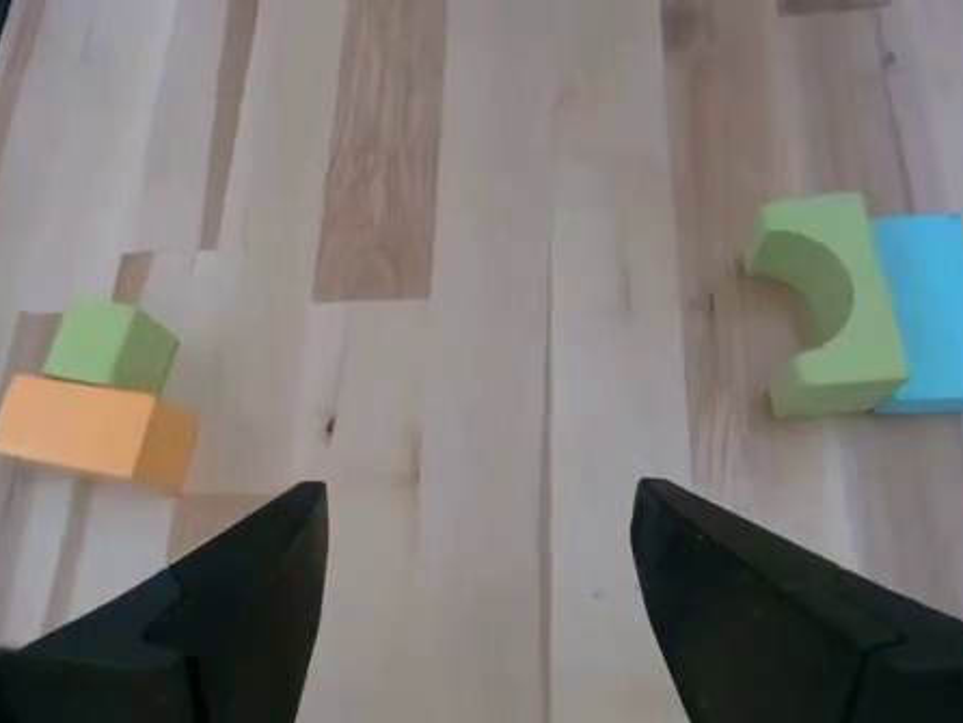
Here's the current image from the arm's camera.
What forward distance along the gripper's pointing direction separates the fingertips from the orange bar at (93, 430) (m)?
0.121m

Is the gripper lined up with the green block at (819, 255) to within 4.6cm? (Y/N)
N

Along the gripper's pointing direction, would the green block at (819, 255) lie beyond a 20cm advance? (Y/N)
N

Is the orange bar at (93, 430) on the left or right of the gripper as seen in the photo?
left

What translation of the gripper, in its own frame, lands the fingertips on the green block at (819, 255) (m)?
0.111m right, 0.020m up, 0.117m forward

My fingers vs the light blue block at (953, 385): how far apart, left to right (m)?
0.144m right

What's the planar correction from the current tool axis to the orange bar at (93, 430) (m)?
0.119m left, 0.039m down

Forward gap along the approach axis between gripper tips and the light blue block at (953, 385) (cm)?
9.4cm

